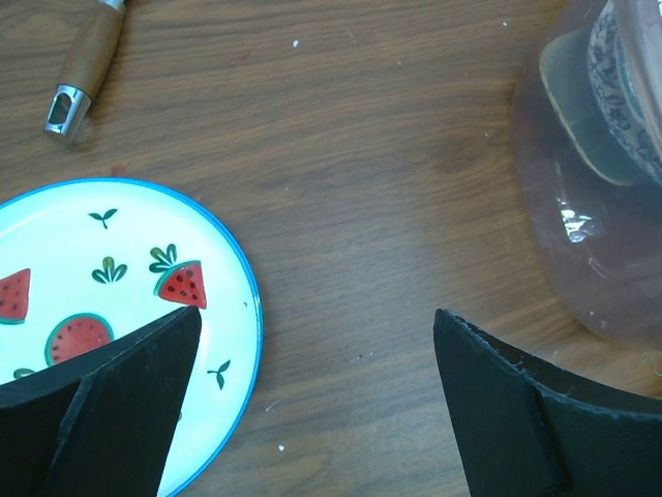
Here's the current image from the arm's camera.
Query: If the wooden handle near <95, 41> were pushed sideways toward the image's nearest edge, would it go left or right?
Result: left
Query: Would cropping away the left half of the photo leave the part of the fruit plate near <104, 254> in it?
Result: no
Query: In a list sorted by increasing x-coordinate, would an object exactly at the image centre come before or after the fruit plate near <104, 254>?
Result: after
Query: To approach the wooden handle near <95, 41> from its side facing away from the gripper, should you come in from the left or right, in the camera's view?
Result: left
